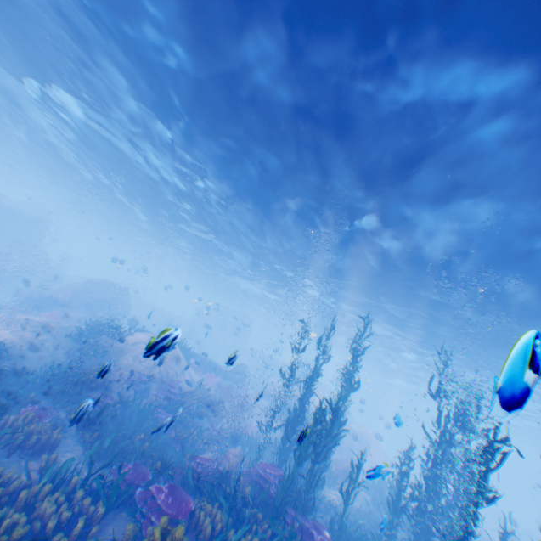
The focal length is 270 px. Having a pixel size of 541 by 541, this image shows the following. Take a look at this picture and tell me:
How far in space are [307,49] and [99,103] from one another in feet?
39.0

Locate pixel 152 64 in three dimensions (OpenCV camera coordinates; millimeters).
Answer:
(-4434, -7716, 10184)

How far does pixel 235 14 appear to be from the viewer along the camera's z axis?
7417 millimetres

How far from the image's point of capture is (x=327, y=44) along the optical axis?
23.2ft

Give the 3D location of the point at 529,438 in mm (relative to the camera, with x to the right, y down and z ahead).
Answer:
(39904, 25912, 41984)

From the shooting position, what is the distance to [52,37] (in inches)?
442

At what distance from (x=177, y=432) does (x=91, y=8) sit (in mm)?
17221

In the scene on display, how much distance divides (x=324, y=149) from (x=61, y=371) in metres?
14.4

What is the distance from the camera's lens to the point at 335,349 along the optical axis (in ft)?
158

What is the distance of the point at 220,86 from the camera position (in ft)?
31.8

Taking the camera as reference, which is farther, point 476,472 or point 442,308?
point 442,308

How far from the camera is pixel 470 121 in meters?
7.21

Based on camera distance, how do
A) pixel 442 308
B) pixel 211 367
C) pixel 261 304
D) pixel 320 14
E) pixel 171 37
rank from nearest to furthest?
1. pixel 320 14
2. pixel 171 37
3. pixel 442 308
4. pixel 211 367
5. pixel 261 304

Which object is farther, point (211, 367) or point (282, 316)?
point (282, 316)

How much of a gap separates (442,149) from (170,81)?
10051 millimetres

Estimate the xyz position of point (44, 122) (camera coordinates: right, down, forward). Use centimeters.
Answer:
(-1556, -1018, 1868)

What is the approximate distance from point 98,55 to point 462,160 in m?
14.1

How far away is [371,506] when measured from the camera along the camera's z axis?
1490 centimetres

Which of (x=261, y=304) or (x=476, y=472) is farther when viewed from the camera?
(x=261, y=304)

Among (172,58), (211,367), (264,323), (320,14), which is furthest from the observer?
(264,323)

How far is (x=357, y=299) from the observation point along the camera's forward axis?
869 inches

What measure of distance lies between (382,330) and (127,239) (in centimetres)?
3844

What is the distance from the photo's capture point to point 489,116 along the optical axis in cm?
692
